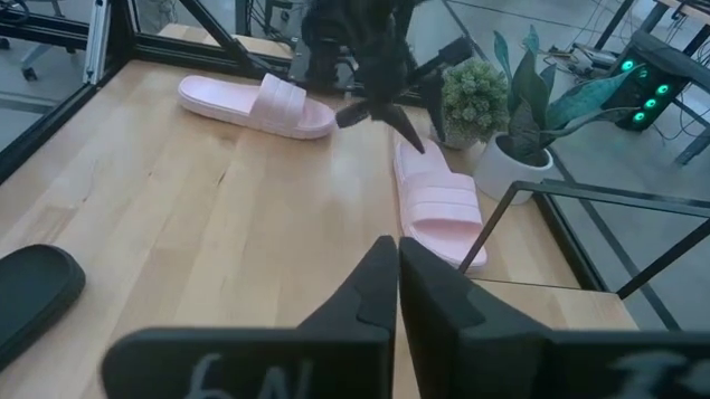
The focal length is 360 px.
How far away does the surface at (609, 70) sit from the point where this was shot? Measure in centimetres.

329.9 centimetres, roughly.

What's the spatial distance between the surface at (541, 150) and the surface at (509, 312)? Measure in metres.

My estimate is 0.538 metres.

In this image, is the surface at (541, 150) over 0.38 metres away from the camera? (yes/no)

Yes

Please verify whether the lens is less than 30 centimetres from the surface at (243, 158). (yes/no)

No

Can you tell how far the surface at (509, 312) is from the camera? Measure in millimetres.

I'd say 66 millimetres.

